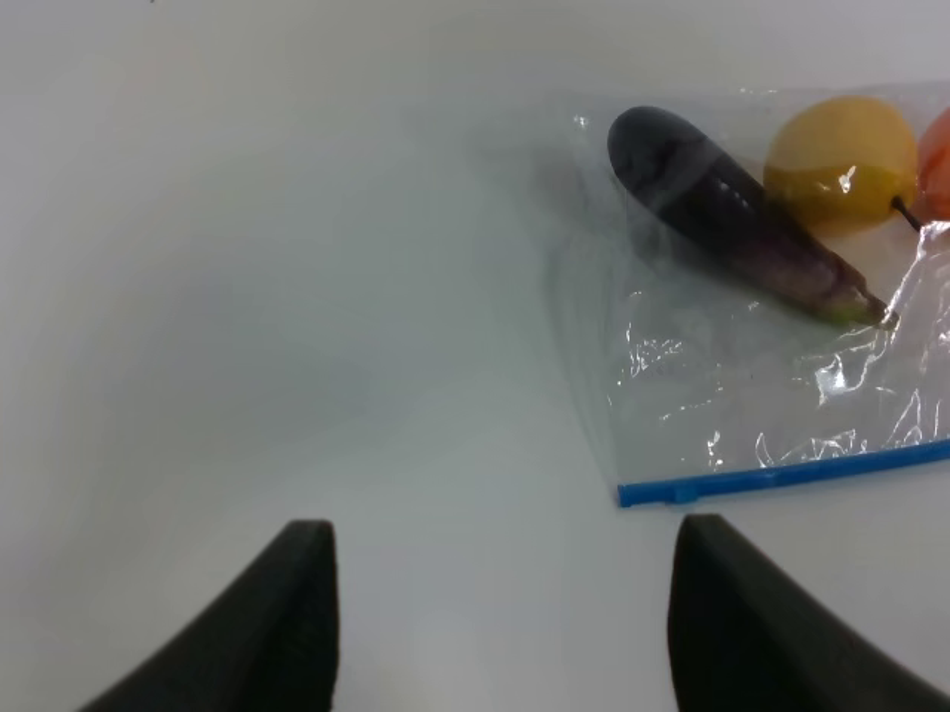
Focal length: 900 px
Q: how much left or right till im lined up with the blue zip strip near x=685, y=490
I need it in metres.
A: 0.075 to the right
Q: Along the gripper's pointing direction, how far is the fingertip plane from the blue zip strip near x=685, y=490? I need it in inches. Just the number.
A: 7.7
